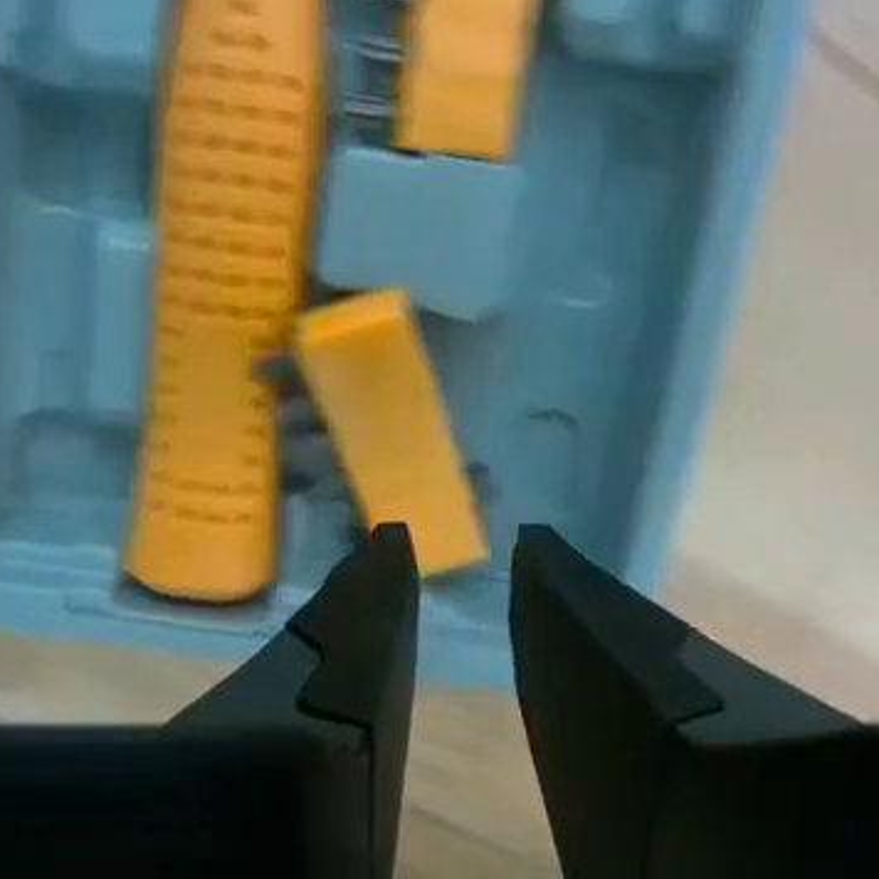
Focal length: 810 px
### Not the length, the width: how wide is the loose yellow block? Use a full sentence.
The estimated width of the loose yellow block is 1.9 cm.

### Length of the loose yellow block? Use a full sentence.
Taking its longest dimension, the loose yellow block measures about 4.9 cm.

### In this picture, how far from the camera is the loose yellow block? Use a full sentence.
The loose yellow block has a depth from the camera of 12.7 cm.

